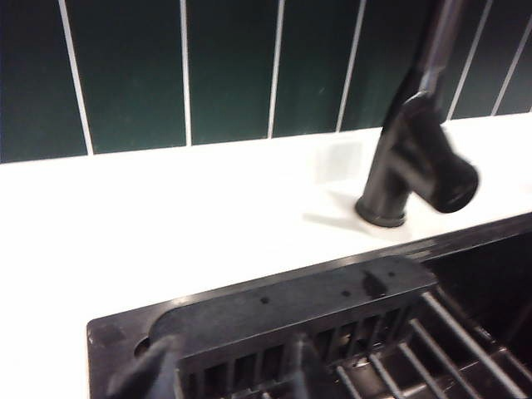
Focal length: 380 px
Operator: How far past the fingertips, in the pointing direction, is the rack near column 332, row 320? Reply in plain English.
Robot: Ignoring sideways offset, the rack near column 332, row 320 is ahead of the fingertips along the gripper's pointing direction by 0.123 m.
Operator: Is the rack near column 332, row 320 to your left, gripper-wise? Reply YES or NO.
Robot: NO
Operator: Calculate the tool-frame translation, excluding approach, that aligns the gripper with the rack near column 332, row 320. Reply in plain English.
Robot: In the gripper frame, pointing the fingers straight at the rack near column 332, row 320 calls for a shift of 0.049 m to the right and 0.119 m down.
